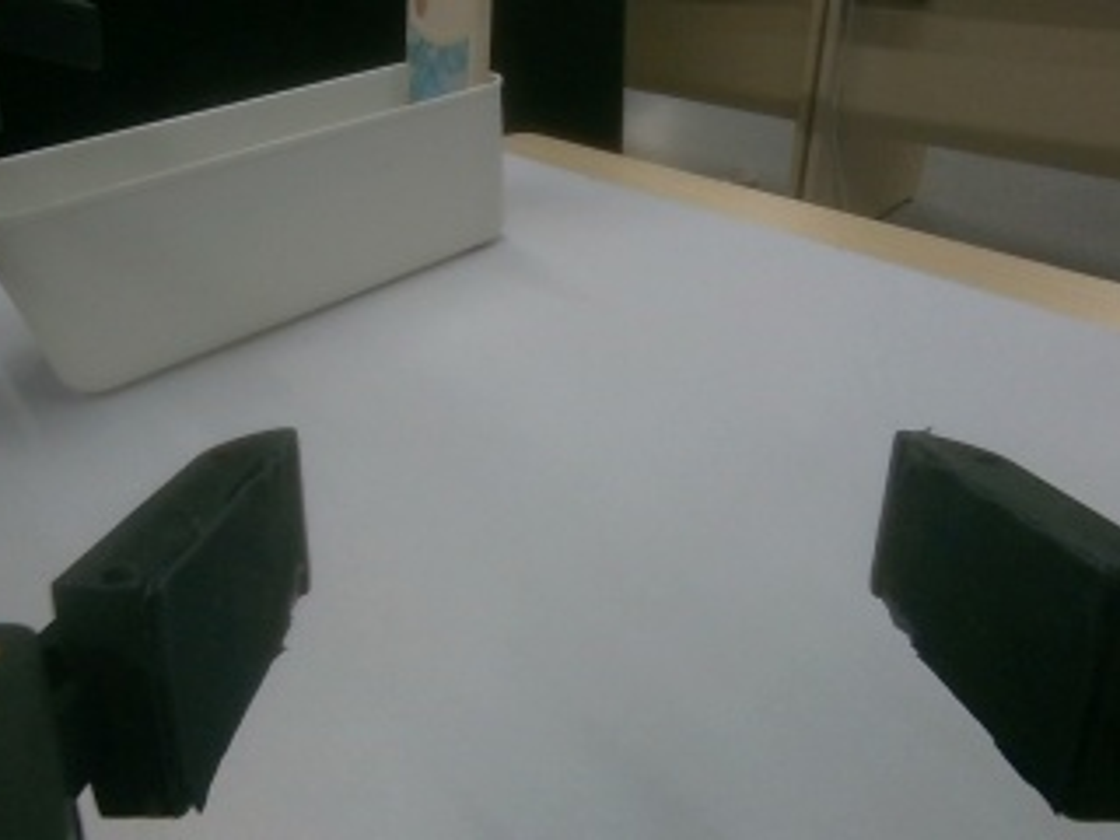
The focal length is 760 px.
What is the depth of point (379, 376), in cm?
36.3
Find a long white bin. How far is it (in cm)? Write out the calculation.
Position in the image: (173, 232)
Edges: (5, 285), (498, 167)
Apparent size = √((498 − 5)² + (285 − 167)²) = 507 px
Real size ≈ 25.5 cm
Depth = focal length × real size / apparent size = 760 × 25.5 / 507 = 38.2 cm
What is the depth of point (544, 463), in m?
0.30
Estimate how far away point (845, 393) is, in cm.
32.4
